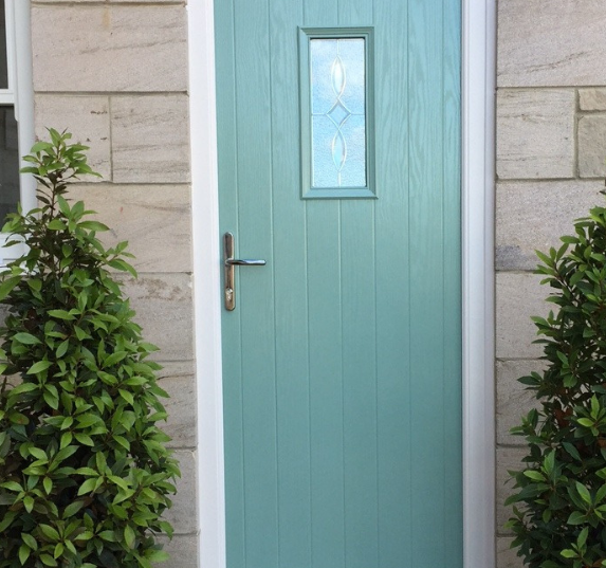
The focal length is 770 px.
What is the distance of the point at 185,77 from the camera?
2.66m

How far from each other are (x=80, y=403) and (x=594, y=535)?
1504mm

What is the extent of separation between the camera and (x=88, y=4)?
2.66m

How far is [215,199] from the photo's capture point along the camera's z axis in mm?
2773

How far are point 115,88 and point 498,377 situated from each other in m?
1.67

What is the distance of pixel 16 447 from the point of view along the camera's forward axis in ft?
7.30

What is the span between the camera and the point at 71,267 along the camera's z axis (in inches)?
89.3

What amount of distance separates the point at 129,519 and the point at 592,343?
4.70ft

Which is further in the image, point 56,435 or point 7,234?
point 7,234

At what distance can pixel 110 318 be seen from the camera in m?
2.19

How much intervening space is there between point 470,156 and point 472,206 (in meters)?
0.18

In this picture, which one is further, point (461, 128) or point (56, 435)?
point (461, 128)

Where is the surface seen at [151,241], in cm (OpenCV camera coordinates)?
(-53, -15, 270)

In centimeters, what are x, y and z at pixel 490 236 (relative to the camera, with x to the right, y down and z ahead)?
(67, -17, 271)

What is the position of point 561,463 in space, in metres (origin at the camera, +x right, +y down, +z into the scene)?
(0.74, 0.52, 2.19)

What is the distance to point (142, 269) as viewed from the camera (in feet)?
8.88

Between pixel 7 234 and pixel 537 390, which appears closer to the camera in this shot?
pixel 537 390

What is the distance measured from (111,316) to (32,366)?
0.84ft

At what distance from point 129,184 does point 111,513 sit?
1.11 metres

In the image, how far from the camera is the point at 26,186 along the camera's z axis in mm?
2807

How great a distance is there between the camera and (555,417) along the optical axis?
2.27 metres
